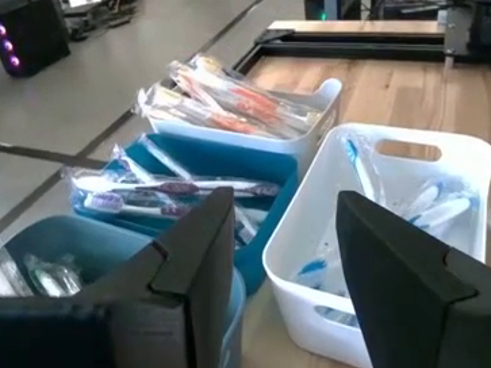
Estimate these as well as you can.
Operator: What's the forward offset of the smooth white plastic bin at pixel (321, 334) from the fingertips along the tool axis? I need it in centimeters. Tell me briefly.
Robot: 13.3 centimetres more.
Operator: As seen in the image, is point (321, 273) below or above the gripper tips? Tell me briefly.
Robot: In the image, point (321, 273) is below the gripper tips.
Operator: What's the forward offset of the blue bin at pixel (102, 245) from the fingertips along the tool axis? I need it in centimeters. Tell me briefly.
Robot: 22.0 centimetres more.
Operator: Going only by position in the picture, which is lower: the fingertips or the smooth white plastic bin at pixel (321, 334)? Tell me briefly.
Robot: The smooth white plastic bin at pixel (321, 334) is lower in the picture.
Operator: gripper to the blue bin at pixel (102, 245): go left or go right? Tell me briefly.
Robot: Going by the photo, left.
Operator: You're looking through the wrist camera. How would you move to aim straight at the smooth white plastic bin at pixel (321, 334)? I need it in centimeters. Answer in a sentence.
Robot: Move 3.9 centimetres right and 16.6 centimetres down to align with the smooth white plastic bin at pixel (321, 334).
